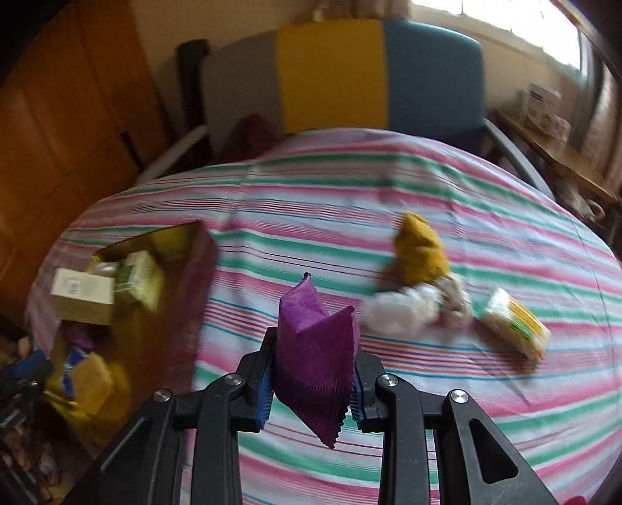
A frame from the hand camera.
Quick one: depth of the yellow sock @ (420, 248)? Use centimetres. The depth is 21.1 centimetres.
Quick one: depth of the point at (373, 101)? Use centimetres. The depth is 64.0 centimetres.
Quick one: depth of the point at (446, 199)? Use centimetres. The depth is 30.4 centimetres.
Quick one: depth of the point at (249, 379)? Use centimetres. The depth is 7.7 centimetres.
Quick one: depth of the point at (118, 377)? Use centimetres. The depth is 21.2 centimetres.
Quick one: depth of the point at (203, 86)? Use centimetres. The depth is 71.6 centimetres.
